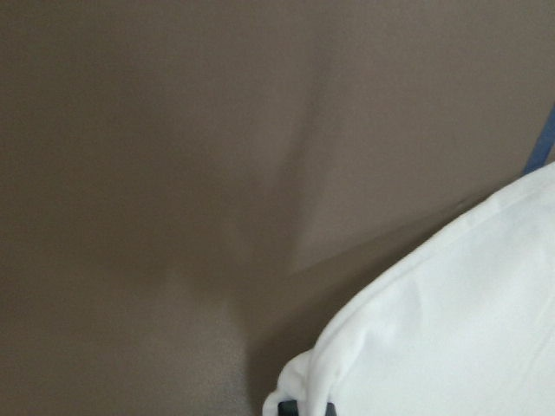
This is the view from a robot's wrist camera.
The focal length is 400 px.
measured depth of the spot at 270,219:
15.8 cm
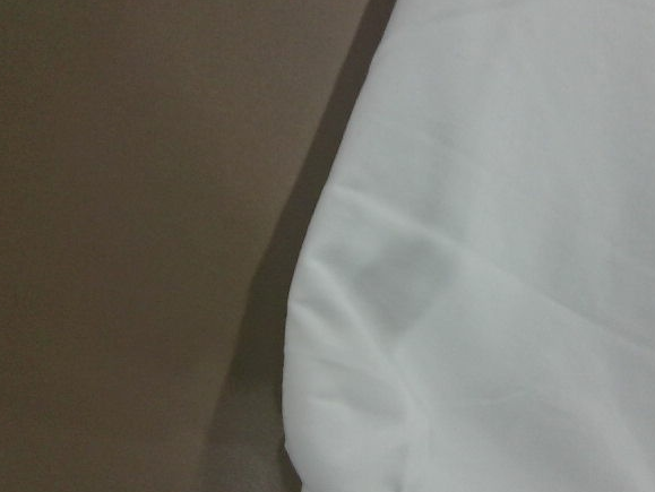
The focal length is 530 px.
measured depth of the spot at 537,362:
18.0 cm
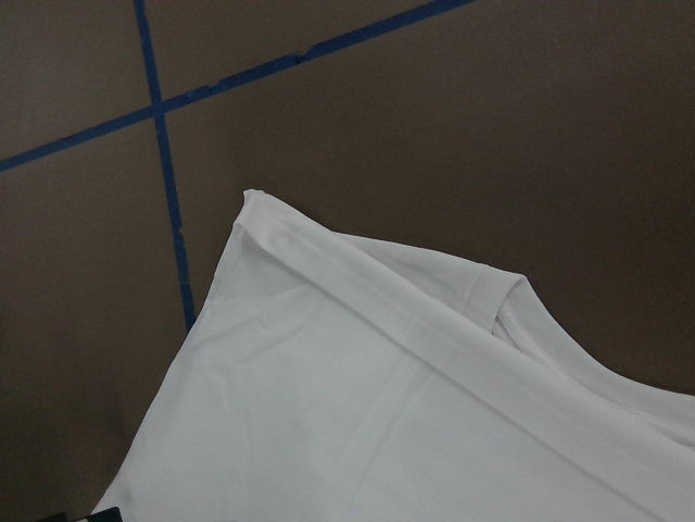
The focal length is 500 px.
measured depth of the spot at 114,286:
41.0 cm
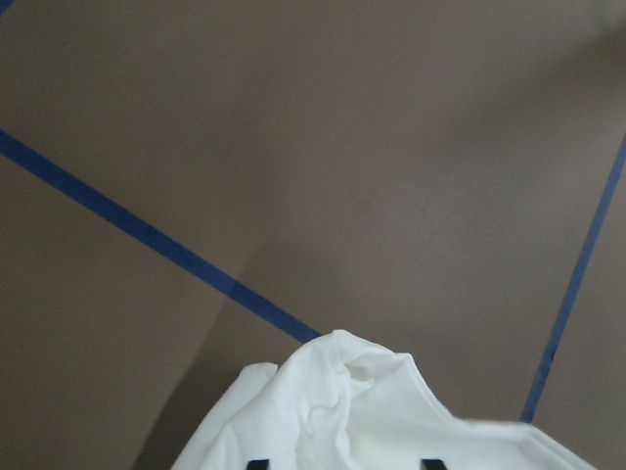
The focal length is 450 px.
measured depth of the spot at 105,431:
22.2 cm
